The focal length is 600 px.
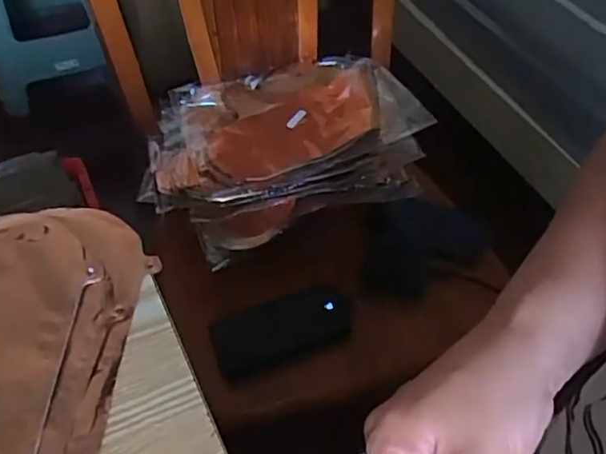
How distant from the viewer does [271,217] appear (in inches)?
28.84

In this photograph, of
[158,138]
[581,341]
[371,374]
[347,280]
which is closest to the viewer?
[581,341]

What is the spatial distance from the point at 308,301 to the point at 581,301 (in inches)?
17.60

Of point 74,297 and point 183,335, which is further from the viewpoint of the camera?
point 183,335

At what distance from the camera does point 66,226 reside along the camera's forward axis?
0.391 metres

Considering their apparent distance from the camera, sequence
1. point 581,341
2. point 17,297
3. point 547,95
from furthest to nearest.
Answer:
1. point 547,95
2. point 17,297
3. point 581,341

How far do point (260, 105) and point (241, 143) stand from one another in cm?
8.6

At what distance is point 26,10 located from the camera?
1.761 metres

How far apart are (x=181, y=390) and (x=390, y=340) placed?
40.9 cm

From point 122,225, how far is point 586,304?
277 mm

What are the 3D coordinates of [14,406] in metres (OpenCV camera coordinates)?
(-0.148, 0.093, 0.319)

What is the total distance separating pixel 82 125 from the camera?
6.245 feet

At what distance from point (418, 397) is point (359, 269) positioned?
501 millimetres

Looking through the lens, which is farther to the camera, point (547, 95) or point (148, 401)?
point (547, 95)

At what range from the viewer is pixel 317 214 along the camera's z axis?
73.1cm

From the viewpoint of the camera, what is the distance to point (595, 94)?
1205 mm

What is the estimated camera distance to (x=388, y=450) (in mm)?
262

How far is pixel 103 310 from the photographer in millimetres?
352

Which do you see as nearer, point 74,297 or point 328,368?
point 74,297

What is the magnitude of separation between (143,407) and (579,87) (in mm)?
1176

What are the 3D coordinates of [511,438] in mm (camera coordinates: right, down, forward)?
(88, 90, 252)

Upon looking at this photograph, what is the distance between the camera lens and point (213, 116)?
823 mm

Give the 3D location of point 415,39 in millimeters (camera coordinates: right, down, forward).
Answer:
(255, -423, 1353)
